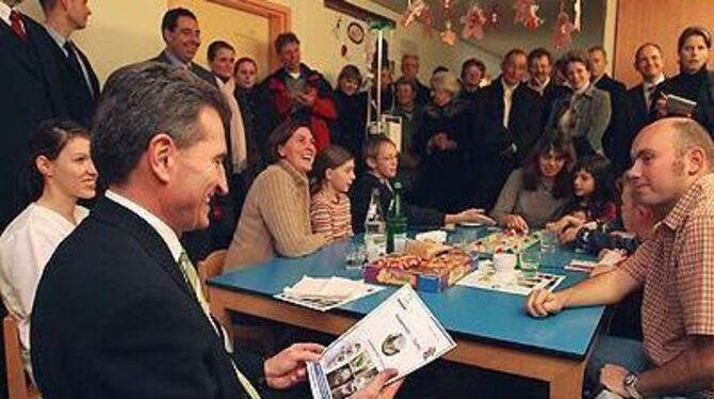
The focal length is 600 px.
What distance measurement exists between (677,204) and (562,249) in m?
1.13

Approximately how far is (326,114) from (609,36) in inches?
85.2

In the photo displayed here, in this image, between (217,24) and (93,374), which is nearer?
(93,374)

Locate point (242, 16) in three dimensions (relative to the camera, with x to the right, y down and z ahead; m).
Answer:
(-0.82, -1.31, 4.30)

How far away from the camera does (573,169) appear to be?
304cm

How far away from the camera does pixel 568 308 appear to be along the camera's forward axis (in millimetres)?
1697

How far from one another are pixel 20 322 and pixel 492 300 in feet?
4.47

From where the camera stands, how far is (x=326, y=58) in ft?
17.5

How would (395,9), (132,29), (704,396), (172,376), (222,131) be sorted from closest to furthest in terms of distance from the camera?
(172,376) < (222,131) < (704,396) < (132,29) < (395,9)

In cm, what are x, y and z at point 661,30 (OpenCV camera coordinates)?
(215, -119, 425)

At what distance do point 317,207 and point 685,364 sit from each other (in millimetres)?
1687

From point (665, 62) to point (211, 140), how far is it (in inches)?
166

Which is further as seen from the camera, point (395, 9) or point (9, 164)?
point (395, 9)

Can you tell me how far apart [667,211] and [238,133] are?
95.3 inches

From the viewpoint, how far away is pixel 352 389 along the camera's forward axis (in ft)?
3.83

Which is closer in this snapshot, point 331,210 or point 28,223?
point 28,223

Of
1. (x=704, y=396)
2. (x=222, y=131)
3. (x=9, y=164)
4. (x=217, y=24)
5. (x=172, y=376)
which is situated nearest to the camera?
(x=172, y=376)

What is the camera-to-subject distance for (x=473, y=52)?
35.6 ft

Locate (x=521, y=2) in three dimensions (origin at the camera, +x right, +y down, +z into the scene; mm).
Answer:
(725, -865, 2648)

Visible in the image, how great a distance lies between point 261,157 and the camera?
12.4ft

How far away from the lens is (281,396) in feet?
5.08

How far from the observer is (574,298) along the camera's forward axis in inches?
67.6

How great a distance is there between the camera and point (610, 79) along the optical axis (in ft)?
12.8
